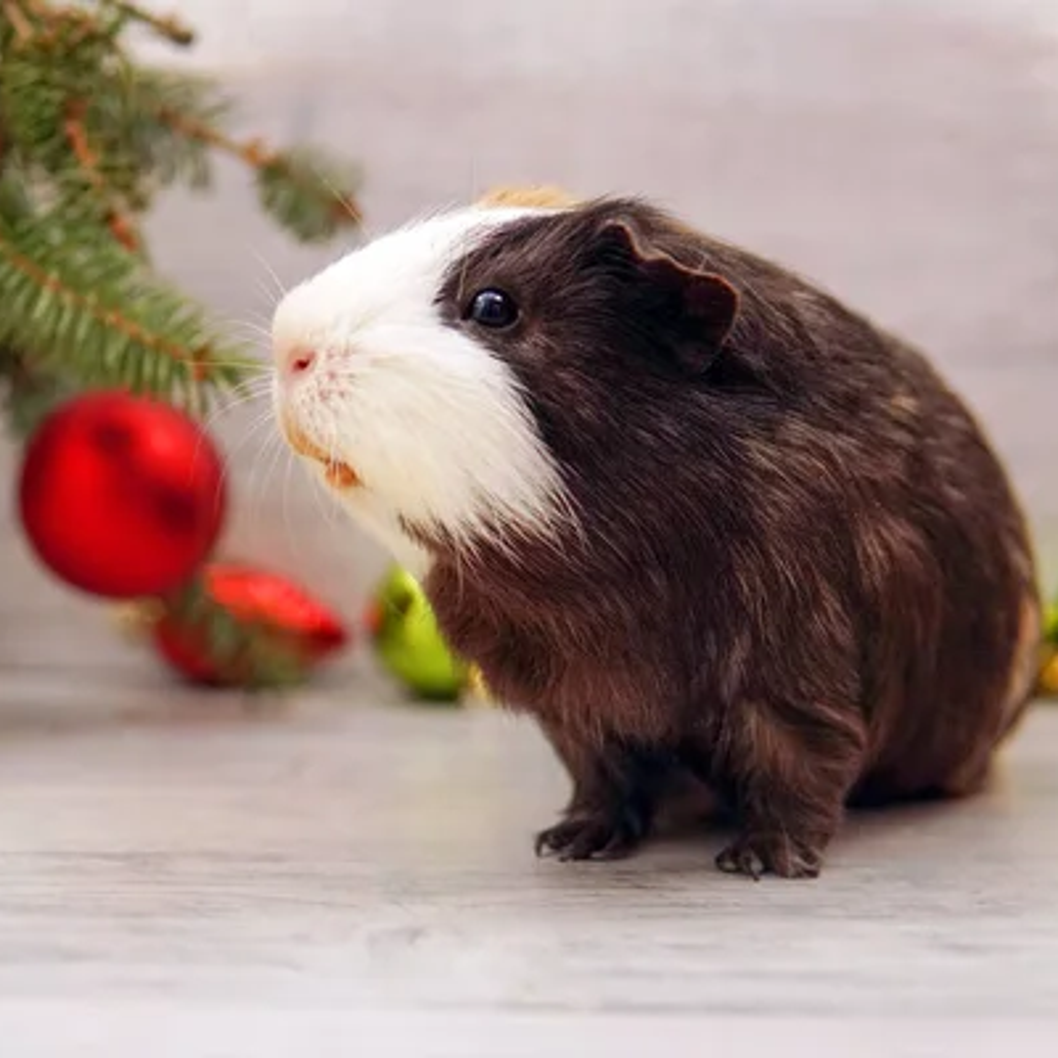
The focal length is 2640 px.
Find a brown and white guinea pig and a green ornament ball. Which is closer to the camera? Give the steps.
Brown and white guinea pig: at (670, 514), depth ≈ 51.2 cm
Green ornament ball: at (413, 641), depth ≈ 75.3 cm
Comparison: 51.2 < 75.3
Closer to the camera: brown and white guinea pig
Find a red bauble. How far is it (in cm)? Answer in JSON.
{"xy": [122, 495], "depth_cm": 72.0}
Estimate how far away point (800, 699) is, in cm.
52.2
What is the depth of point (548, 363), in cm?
51.1
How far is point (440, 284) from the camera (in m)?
0.520
